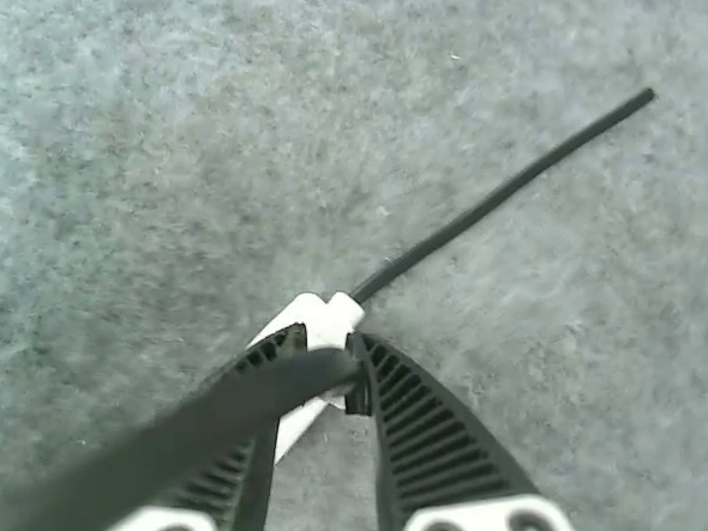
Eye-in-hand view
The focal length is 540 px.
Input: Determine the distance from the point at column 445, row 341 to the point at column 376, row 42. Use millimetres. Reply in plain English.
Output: A straight line from the point at column 445, row 341 to the point at column 376, row 42 would be 118 mm long.
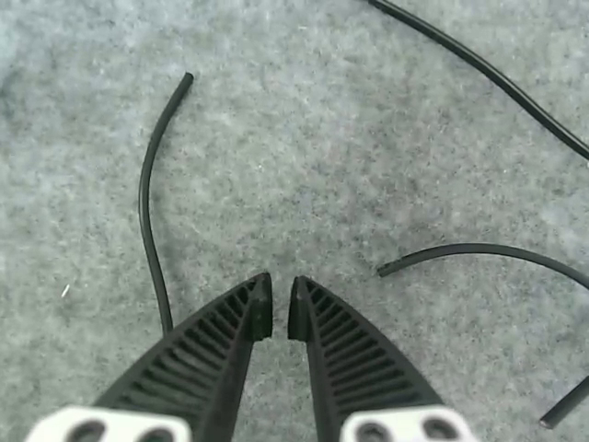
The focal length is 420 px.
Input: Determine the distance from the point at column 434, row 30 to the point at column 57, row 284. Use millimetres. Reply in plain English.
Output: A straight line from the point at column 434, row 30 to the point at column 57, row 284 would be 173 mm long.
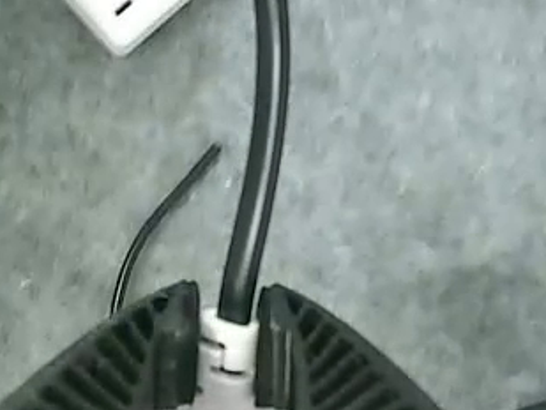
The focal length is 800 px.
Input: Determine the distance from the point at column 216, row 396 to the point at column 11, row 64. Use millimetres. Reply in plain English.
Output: A straight line from the point at column 216, row 396 to the point at column 11, row 64 would be 170 mm long.
